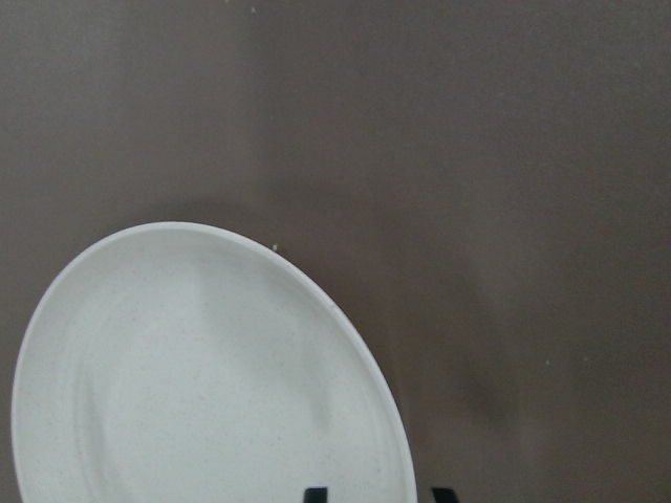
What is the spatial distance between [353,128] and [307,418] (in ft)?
0.388

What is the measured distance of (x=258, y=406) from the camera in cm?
20.7

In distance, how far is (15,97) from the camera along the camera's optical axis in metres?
0.255

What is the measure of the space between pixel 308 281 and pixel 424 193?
5.4 centimetres

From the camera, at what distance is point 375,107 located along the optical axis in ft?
0.602

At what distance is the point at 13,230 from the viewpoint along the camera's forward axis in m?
0.263

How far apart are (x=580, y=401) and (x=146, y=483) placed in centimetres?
19.7

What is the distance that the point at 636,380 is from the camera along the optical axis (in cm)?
15.8

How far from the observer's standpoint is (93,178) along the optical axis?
0.782 feet

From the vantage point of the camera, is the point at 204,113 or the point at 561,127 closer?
the point at 561,127

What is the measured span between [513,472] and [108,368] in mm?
185

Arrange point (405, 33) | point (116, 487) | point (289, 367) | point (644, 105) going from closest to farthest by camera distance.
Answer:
point (644, 105) < point (405, 33) < point (289, 367) < point (116, 487)

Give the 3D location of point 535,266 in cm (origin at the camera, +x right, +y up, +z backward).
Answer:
(6.8, -0.6, -16.7)

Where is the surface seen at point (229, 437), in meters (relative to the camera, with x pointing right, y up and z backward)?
(-0.048, -0.083, -0.214)

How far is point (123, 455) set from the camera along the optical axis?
23.6 centimetres

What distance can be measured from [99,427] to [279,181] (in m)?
0.153

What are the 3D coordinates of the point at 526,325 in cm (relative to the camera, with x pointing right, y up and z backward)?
(6.6, -2.6, -16.9)

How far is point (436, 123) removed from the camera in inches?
6.92

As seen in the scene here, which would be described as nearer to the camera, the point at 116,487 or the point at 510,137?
the point at 510,137

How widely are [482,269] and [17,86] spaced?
0.253 meters

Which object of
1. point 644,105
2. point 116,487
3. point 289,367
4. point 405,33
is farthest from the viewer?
point 116,487

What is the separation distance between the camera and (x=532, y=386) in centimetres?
17.0
